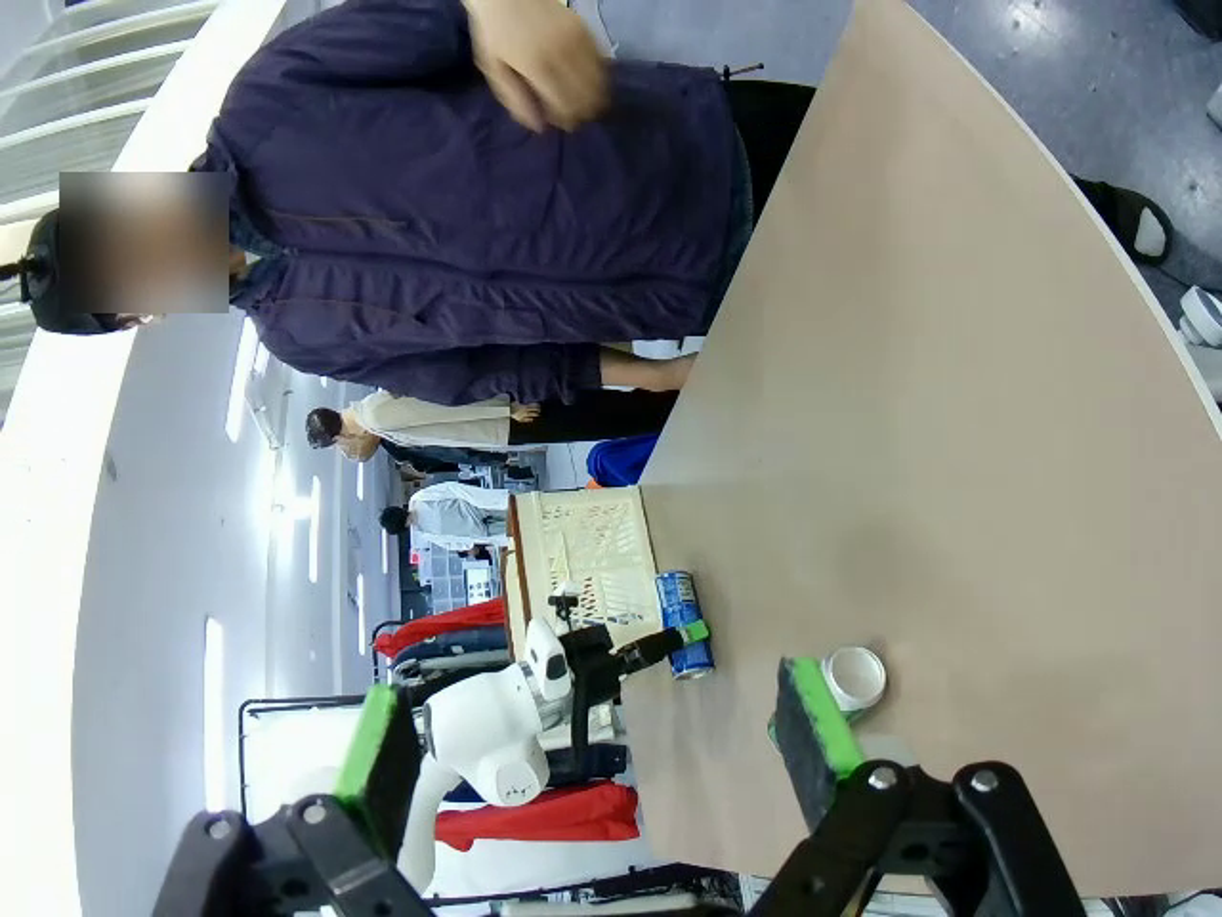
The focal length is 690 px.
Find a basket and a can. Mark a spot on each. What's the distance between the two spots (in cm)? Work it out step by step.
Basket: pixel (583, 539), depth ≈ 102.3 cm
Can: pixel (676, 591), depth ≈ 84.7 cm
Difference in the image plane ≈ 13.2 cm
Depth difference = 102.3 - 84.7 = 17.6 cm
Straight-line distance = sqrt(difference in the image plane^2 + depth difference^2) = sqrt(13.2^2 + 17.6^2) = 22.0 cm
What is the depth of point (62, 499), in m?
2.029
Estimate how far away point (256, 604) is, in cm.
446.7
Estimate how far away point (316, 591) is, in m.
6.155
